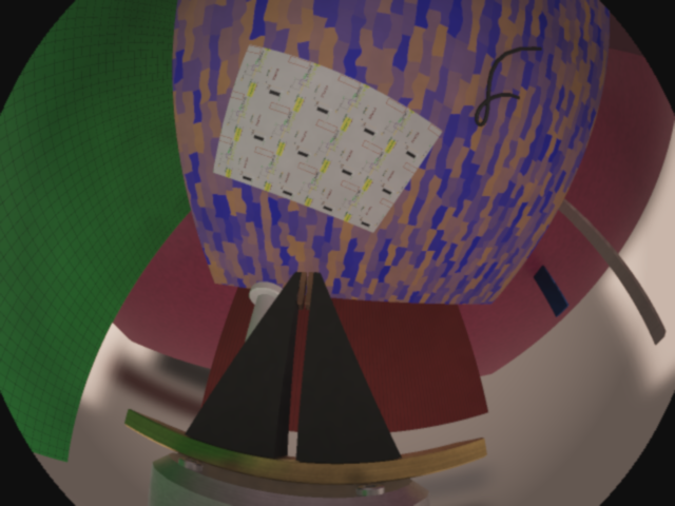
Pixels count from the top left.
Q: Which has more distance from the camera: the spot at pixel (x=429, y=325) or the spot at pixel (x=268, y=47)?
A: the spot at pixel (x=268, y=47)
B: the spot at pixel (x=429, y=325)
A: B
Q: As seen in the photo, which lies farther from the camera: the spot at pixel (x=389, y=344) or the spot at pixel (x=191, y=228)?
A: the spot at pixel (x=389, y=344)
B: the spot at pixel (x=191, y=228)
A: B
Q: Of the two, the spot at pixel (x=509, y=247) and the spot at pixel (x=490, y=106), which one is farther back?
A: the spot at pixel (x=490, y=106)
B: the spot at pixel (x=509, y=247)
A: B
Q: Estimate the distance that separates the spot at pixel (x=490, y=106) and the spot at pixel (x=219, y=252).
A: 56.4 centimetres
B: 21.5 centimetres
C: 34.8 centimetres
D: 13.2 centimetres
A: A
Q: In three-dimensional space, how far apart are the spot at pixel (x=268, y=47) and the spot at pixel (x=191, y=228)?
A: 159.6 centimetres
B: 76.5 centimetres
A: A
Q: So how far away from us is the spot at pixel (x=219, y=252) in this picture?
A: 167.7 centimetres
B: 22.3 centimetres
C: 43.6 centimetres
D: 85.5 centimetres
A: C
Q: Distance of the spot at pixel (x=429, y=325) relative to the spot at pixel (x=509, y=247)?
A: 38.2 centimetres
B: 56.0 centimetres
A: A
